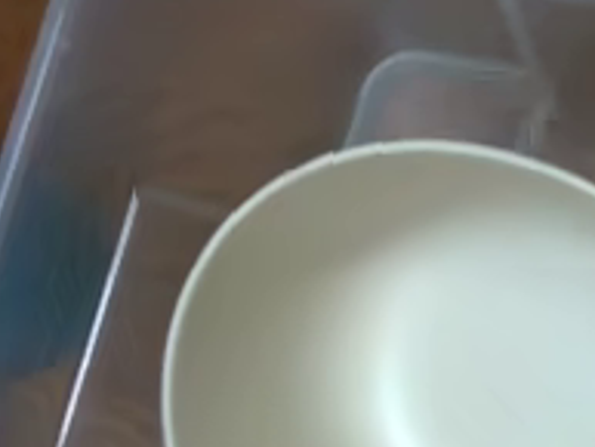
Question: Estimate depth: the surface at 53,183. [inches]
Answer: roughly 10.9 in

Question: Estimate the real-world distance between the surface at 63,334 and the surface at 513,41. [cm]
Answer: roughly 15.6 cm

